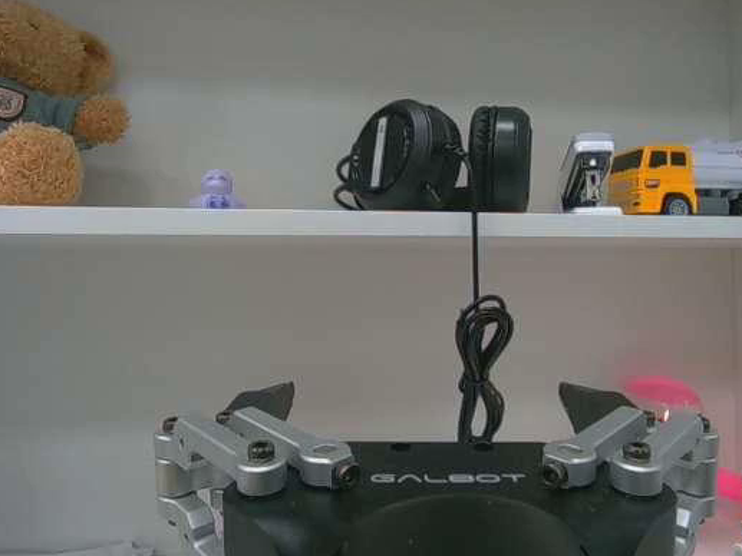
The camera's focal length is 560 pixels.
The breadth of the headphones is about 85 mm.
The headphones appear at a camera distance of 437 mm.
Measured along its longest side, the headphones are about 156 mm.
